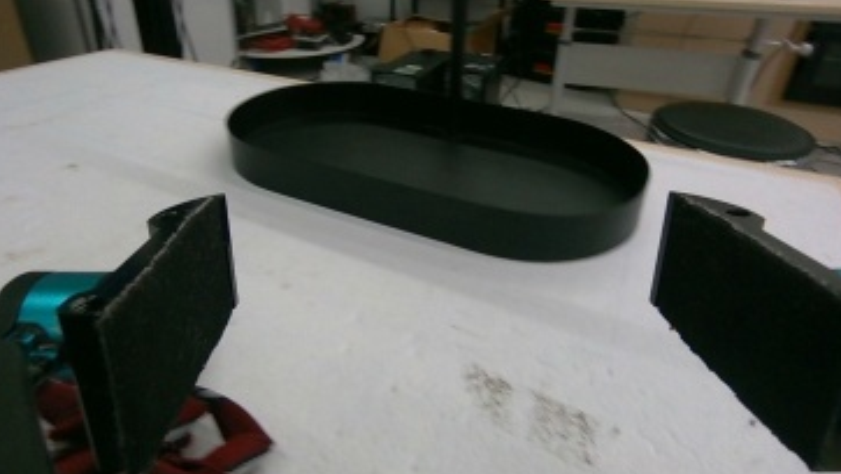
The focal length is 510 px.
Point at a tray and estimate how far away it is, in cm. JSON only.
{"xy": [444, 170], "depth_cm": 35.5}
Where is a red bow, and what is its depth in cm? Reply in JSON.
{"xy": [228, 437], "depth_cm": 16.6}
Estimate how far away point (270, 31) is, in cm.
291.6
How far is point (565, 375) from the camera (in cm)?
19.8
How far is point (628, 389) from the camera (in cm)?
19.2
